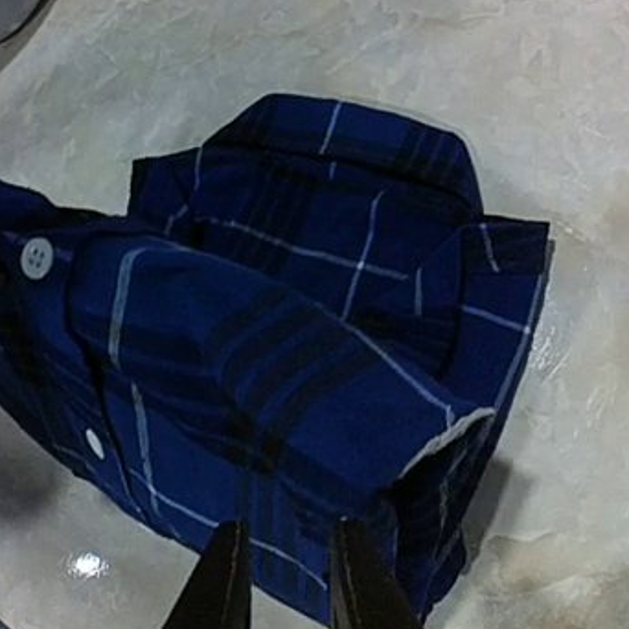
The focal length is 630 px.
Prompt: Would moving the gripper 1 in in its pointing direction leave it still before the plaid shirt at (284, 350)? Return a boolean.
Response: true

Prompt: How far to the left or right of where the gripper is pointing is the small white button at (39, 249)? Answer in a sentence.
Response: The side offset from the fingertips to the small white button at (39, 249) works out to 2.9 in left.

